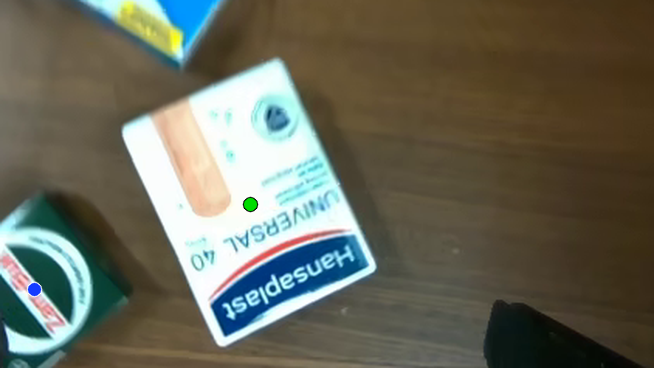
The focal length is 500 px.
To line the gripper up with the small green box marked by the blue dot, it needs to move 10 centimeters to the left.
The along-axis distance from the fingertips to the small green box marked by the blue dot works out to 11 centimeters.
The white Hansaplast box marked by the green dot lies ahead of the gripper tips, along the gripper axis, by 12 centimeters.
